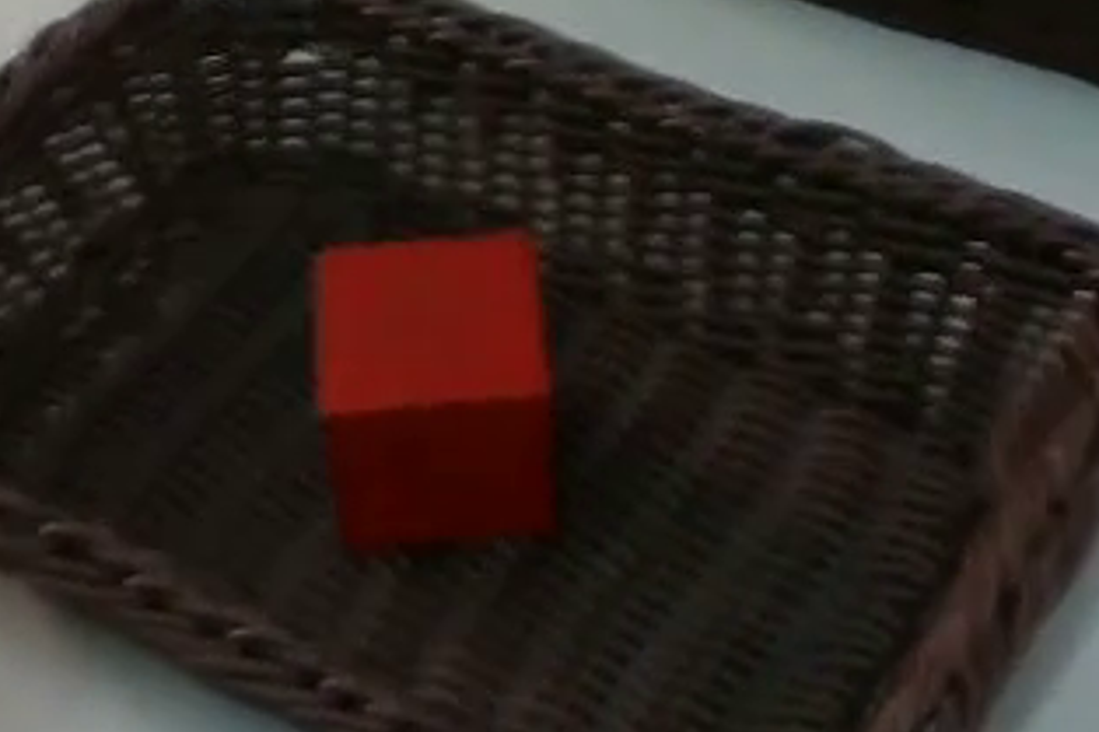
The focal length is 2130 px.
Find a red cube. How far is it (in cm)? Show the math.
Location: (432, 323)
Endpoints: (419, 243), (450, 539)
Span in the image = √((450 − 419)² + (539 − 243)²) = 298 px
Real span ≈ 6.8 cm
Distance = focal length × real span / span in the image = 2130 × 6.8 / 298 = 48.6 cm
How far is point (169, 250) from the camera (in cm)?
56.3
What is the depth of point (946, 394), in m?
0.501
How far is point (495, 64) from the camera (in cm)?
53.3
